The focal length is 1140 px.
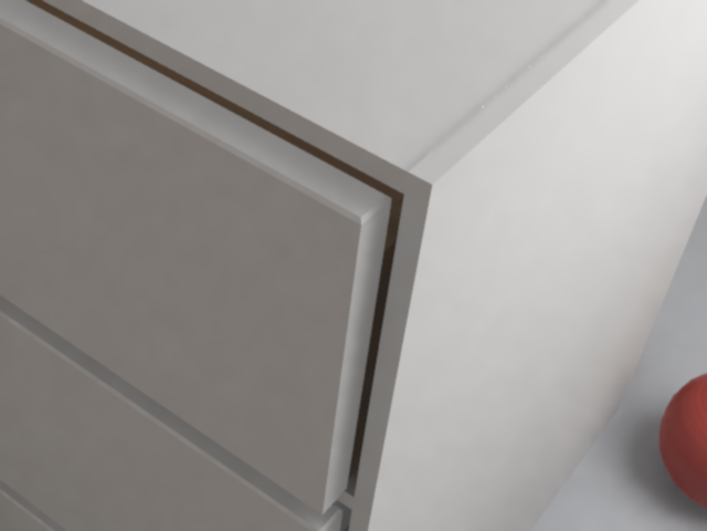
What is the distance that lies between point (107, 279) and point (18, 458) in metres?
0.15

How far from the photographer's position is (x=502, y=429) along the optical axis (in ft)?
1.43

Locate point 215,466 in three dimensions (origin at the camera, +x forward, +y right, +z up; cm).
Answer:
(35.2, -4.3, -6.2)

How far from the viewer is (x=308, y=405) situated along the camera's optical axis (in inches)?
11.91

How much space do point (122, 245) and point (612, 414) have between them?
1.475 ft

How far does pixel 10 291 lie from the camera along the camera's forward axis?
0.37 metres

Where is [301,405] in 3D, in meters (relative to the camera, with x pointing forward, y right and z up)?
(0.305, -0.014, -0.037)

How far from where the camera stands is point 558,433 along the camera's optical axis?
0.56 m

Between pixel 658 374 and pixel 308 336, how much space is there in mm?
495

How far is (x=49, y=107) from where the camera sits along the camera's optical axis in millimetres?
300

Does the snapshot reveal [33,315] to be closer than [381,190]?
Yes

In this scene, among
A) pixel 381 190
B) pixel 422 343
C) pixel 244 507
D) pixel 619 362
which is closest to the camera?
pixel 422 343

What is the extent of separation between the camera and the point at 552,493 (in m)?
0.64

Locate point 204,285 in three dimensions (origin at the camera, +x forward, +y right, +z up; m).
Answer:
(0.301, -0.039, -0.005)

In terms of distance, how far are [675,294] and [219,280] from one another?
555 millimetres

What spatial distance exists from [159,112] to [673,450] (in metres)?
0.45

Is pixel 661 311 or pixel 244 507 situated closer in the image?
pixel 244 507

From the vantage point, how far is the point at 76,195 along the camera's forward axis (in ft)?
1.03

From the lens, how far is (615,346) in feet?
1.89

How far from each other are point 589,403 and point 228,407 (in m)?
0.31

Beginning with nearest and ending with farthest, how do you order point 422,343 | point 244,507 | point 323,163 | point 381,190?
point 323,163, point 422,343, point 244,507, point 381,190

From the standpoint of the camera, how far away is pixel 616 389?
2.158 feet

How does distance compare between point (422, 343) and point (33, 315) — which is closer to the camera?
point (422, 343)
